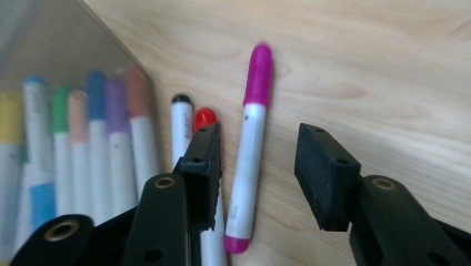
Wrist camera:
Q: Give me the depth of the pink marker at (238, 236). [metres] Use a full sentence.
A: The camera sees the pink marker at (238, 236) at a depth of 0.138 metres.
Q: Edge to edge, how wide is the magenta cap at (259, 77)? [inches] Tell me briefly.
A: The magenta cap at (259, 77) is roughly 0.6 inches across.
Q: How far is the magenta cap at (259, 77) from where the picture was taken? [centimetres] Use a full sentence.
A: Along the camera's viewing axis, the magenta cap at (259, 77) is 15.8 centimetres out.
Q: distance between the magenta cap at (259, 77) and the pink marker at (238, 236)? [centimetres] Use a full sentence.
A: A straight line from the magenta cap at (259, 77) to the pink marker at (238, 236) would be 9.9 centimetres long.
